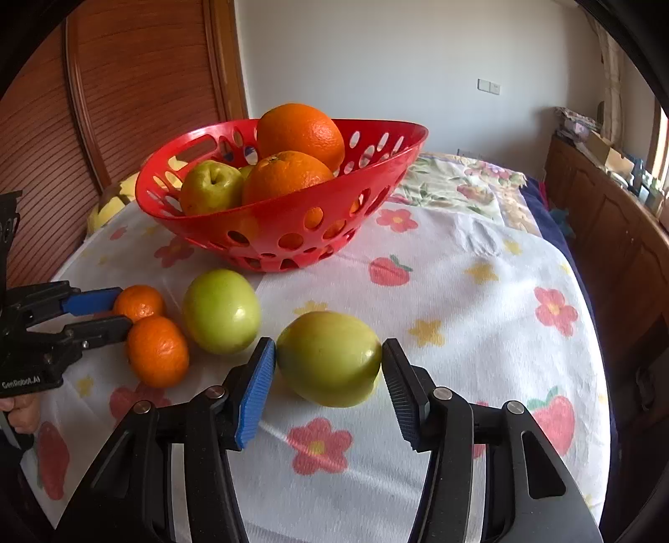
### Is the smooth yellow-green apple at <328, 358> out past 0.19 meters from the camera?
Nope

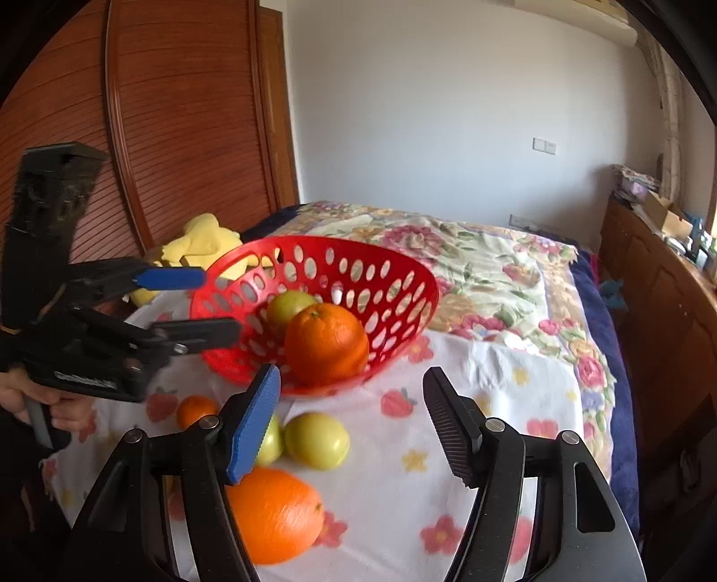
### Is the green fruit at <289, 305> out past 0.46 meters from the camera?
Nope

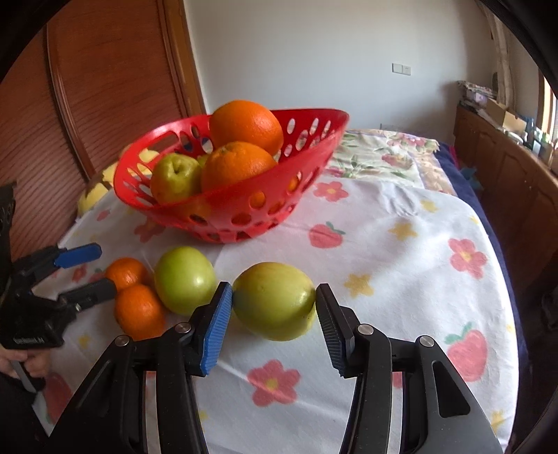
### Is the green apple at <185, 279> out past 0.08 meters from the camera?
Yep

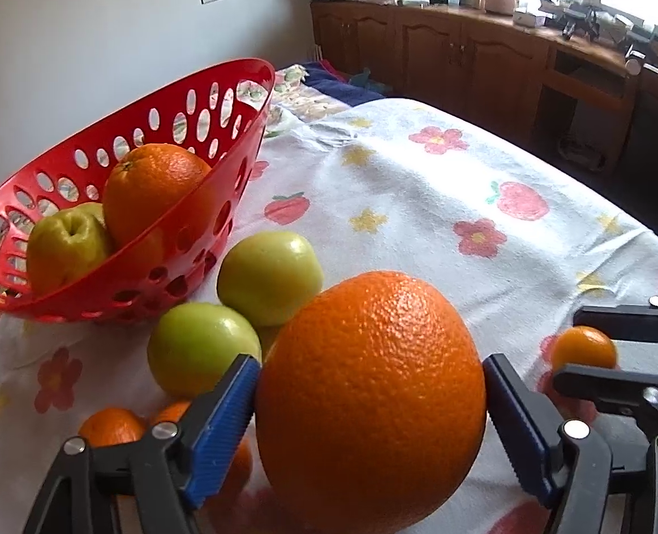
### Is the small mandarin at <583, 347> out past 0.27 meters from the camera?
Nope

